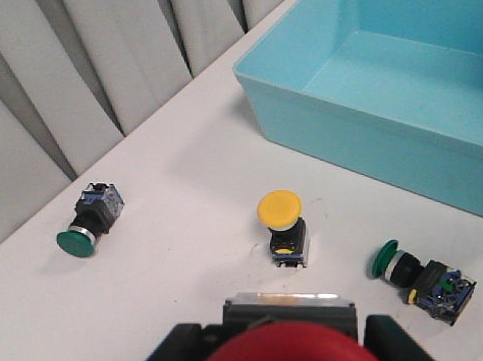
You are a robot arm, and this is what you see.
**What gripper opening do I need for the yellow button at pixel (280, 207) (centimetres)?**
3.6

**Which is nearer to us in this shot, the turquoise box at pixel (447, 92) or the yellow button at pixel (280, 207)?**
yellow button

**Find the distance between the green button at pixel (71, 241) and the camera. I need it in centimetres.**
48.3

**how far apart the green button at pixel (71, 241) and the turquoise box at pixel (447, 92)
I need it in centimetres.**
42.2

